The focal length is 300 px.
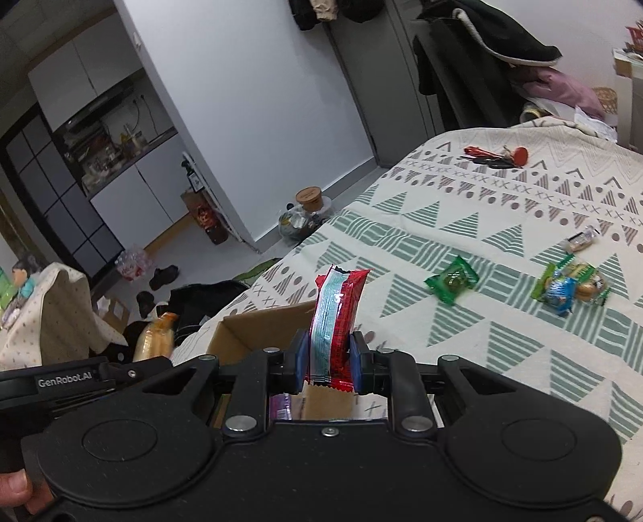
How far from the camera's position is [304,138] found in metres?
1.49

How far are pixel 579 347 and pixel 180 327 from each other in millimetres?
1107

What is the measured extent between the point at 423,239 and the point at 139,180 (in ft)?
7.88

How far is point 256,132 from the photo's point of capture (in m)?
1.33

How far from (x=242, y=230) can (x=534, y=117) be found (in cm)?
141.7

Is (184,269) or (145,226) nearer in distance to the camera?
(184,269)

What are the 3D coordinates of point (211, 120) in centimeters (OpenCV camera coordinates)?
(-54.1, -65.8, 118.8)

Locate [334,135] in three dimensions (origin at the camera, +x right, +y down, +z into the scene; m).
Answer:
(0.024, -0.726, 1.586)

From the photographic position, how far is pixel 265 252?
155.4cm

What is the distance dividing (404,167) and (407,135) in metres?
0.99

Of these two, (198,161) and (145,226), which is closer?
(198,161)

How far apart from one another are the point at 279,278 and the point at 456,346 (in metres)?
0.33

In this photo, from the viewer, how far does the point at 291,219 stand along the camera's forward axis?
1403 mm

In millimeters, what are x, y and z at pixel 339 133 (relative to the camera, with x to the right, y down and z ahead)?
(54, -745, 1598)

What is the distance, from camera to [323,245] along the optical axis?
1.841 feet

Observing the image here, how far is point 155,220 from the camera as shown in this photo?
87.92 inches

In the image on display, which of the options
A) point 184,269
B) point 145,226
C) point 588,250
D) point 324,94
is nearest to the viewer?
point 588,250

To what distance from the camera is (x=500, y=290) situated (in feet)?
1.09

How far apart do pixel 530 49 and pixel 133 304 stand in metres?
2.39

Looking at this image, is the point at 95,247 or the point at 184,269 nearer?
the point at 184,269

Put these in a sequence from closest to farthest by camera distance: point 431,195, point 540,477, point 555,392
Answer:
point 540,477 < point 555,392 < point 431,195

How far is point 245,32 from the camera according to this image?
1082mm

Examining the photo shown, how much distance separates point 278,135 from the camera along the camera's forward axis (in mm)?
1404
